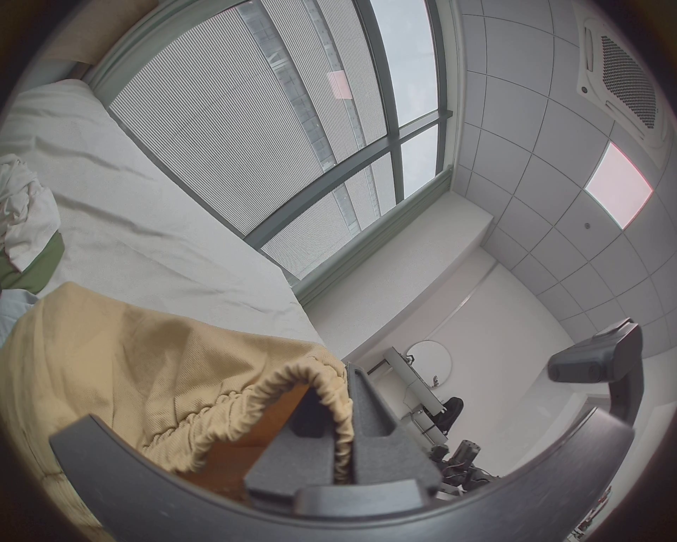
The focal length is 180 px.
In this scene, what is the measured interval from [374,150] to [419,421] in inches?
115.23

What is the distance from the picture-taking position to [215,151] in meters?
0.851

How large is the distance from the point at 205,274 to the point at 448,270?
2417mm

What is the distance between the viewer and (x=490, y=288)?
2.275 metres

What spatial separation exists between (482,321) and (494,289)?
55.0cm

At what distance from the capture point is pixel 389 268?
7.096 ft

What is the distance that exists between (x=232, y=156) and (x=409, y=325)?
2.717 meters

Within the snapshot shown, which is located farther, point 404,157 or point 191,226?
point 404,157

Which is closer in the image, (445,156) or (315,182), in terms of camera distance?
(315,182)

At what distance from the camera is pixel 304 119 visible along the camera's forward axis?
103.0 centimetres

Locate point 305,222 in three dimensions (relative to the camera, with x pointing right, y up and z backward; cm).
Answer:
(-28.8, 42.7, -155.7)

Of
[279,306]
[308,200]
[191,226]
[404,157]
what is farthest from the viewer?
[404,157]

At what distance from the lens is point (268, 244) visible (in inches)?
58.54

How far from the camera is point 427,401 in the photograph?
1.745 m

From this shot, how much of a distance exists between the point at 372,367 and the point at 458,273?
190.4 cm

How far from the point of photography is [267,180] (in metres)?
1.206

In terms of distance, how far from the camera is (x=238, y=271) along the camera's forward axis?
2.736 feet

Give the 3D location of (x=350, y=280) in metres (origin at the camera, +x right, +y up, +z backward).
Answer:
(0.149, -0.115, -2.229)

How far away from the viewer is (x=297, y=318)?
44.52 inches

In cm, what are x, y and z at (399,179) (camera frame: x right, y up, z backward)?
(69.6, 103.5, -188.0)

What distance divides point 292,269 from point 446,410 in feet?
8.222

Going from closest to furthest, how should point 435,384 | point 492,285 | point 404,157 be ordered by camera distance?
point 404,157 < point 435,384 < point 492,285

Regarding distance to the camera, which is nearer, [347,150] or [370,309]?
[347,150]
